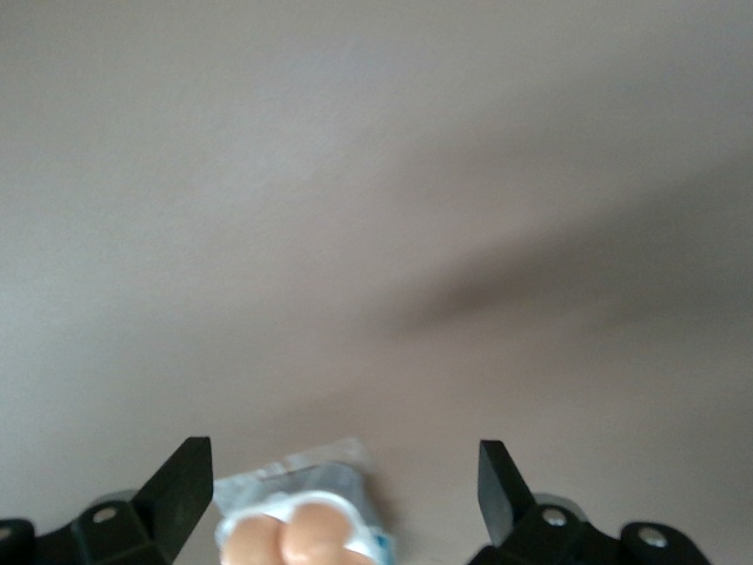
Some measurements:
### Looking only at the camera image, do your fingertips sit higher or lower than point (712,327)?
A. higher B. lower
B

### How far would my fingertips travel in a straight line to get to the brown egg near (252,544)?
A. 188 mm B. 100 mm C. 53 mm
A

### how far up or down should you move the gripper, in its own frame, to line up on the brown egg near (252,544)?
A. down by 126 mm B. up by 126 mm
A

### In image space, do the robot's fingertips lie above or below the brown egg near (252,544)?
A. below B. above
B

